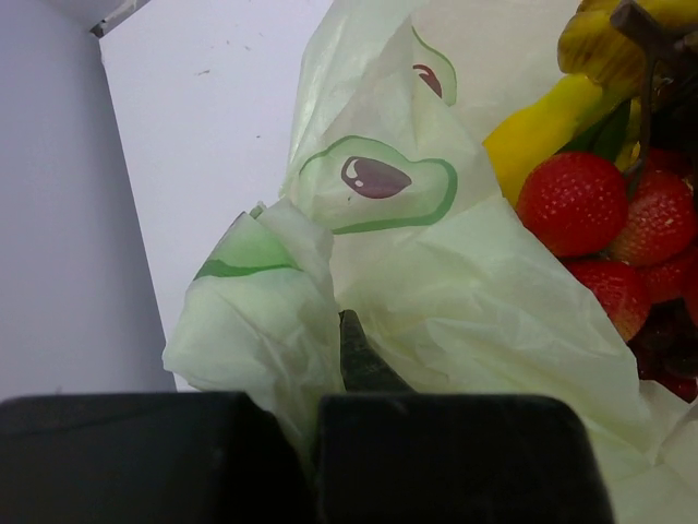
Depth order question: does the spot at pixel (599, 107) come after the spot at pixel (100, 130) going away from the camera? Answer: no
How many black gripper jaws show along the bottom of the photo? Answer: There are two black gripper jaws.
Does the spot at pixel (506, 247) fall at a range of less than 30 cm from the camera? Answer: yes
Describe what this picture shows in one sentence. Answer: Black gripper jaws are at a crumpled pale green bag printed with avocados, with red and yellow fruit that looks artificial beside it on a white surface.
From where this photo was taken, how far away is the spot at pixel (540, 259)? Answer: about 12.4 cm
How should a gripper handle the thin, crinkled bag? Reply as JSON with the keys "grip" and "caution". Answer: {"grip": "Pinch a gathered fold of the bag firmly between the jaws", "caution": "Lift slowly, as the thin material could tear or slip"}
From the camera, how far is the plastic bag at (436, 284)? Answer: about 13.0 cm
